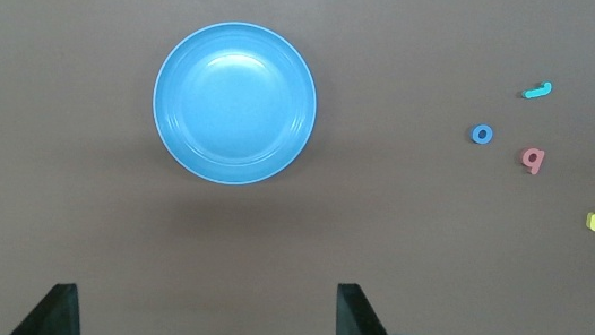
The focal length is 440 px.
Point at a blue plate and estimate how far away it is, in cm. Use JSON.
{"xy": [234, 96], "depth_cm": 54.7}
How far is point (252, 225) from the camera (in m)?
0.581
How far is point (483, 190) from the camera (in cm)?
56.8
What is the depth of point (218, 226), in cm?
58.2
